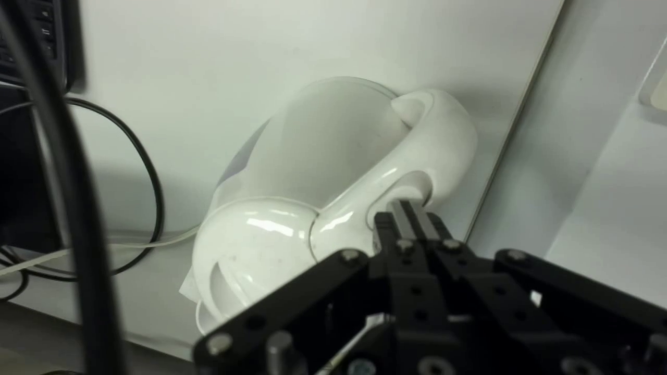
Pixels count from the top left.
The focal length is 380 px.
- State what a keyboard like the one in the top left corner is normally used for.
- Typing on a computer.
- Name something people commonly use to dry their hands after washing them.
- A towel.
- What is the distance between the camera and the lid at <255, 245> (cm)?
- It's 18.8 cm away.
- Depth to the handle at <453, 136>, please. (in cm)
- Depth: 18.2 cm.
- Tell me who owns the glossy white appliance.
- Can't tell from the photo.
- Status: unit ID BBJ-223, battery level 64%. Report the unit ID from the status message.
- BBJ-223
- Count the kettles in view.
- There is one kettle in view.
